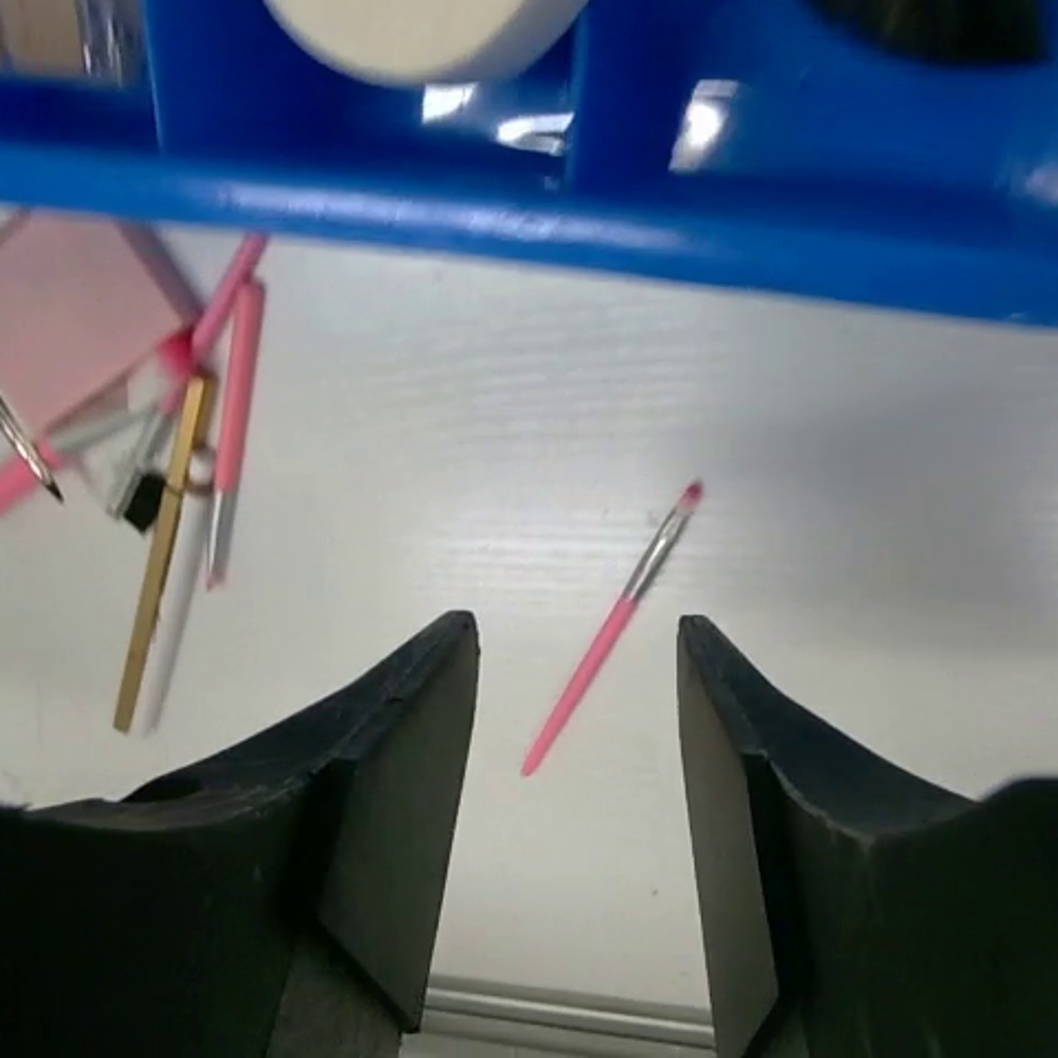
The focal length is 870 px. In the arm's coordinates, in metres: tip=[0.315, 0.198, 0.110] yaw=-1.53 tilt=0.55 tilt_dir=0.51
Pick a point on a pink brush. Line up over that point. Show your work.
Pink brush: at (673, 527)
Spot straight below the gripper: (682, 466)
Offset right in the picture ≈ -0.002 m
Offset up in the picture ≈ -0.018 m
Picture right, in the arm's axes = (cos(yaw), sin(yaw)) = (cos(-1.53), sin(-1.53)) = (0.041, -0.999)
Picture up, in the arm's axes = (-sin(yaw), cos(yaw)) = (0.999, 0.041)
Move = offset right × picture right + offset up × picture up = -0.002 × (0.041, -0.999) + (-0.018) × (0.999, 0.041) = (-0.018, 0.001) m
Goal = tip + move = (0.315, 0.198) + (-0.018, 0.001) = (0.297, 0.199) m
Distance to move = √((-0.018)² + 0.001²) = 0.018 m
Lined up before the move (within 0.02 m)? 0.018 < 0.02, so yes
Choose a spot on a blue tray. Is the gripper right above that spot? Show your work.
Blue tray: at (704, 142)
Spot straight below the gripper: (682, 466)
Offset right in the picture ≈ 0.004 m
Offset up in the picture ≈ 0.080 m
Picture right, in the arm's axes = (cos(yaw), sin(yaw)) = (cos(-1.53), sin(-1.53)) = (0.041, -0.999)
Picture up, in the arm's axes = (-sin(yaw), cos(yaw)) = (0.999, 0.041)
Move = offset right × picture right + offset up × picture up = 0.004 × (0.041, -0.999) + 0.080 × (0.999, 0.041) = (0.080, -0.001) m
Goal = tip + move = (0.315, 0.198) + (0.080, -0.001) = (0.395, 0.197) m
Distance to move = √(0.080² + (-0.001)²) = 0.080 m
Lined up (within 0.02 m)? 0.080 ≥ 0.02, so no
